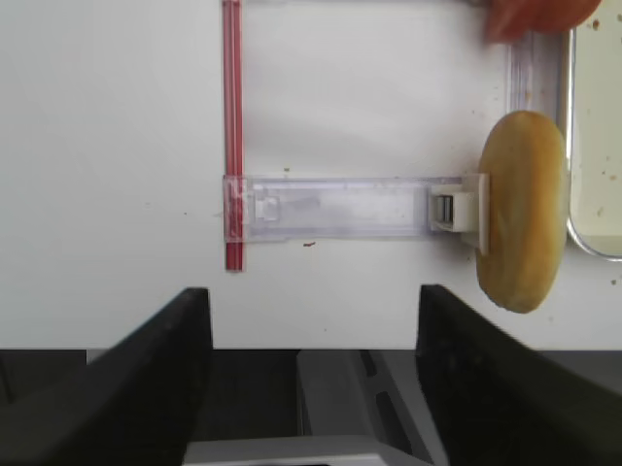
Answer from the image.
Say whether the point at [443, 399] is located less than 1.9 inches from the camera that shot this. no
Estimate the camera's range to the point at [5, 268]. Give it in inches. ~11.1 inches
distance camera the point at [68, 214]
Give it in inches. ~11.0 inches
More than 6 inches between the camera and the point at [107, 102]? yes
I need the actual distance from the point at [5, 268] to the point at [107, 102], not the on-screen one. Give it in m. ~0.115 metres
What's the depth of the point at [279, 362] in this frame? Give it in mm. ~302 millimetres
